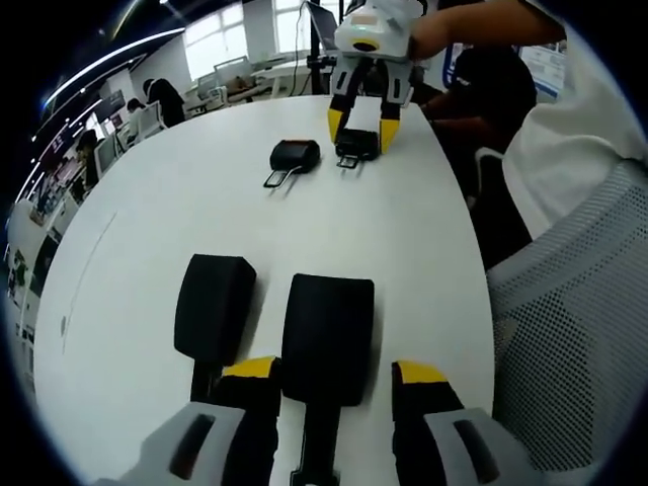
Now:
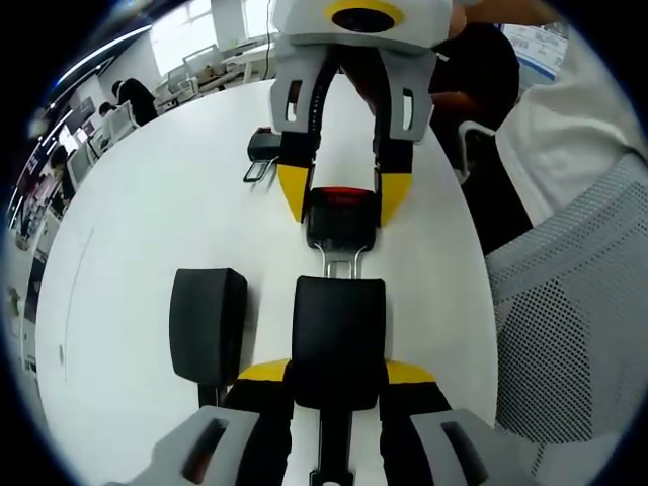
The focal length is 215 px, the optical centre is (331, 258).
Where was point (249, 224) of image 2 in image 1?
[263, 223]
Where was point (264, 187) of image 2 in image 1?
[282, 193]
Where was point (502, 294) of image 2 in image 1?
[502, 308]
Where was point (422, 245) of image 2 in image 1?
[422, 253]
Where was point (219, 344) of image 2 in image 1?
[220, 321]
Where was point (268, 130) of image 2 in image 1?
[292, 142]
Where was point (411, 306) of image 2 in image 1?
[406, 307]
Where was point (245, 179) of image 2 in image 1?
[265, 185]
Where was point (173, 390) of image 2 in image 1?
[170, 366]
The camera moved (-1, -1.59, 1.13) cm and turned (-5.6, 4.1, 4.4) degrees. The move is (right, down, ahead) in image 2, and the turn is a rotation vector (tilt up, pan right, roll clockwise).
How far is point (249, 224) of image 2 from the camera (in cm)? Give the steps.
Match in image 1: (263, 223)
Lens distortion: small
With the camera's turn undone = (263, 223) rotated by (5.6, -4.1, -4.4) degrees = (241, 206)
Disparity in y = 206 - 224 = -18 px
Pixels from centre = 206 - 258 = -52 px
Depth = (focal length * move down - pixels from centre * move ahead) / disparity = (215 * (-1.59) - (-52) * 1.13) / (-18) = (-341.85 - (-58.76)) / (-18) = -283.09 / (-18) = 15.7 cm
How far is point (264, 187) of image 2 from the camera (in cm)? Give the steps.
Match in image 1: (282, 193)
Lens distortion: small
With the camera's turn undone = (282, 193) rotated by (5.6, -4.1, -4.4) degrees = (257, 173)
Disparity in y = 173 - 187 = -14 px
Pixels from centre = 173 - 258 = -85 px
Depth = (focal length * move down - pixels from centre * move ahead) / disparity = (215 * (-1.59) - (-85) * 1.13) / (-14) = (-341.85 - (-96.05)) / (-14) = -245.8 / (-14) = 17.6 cm
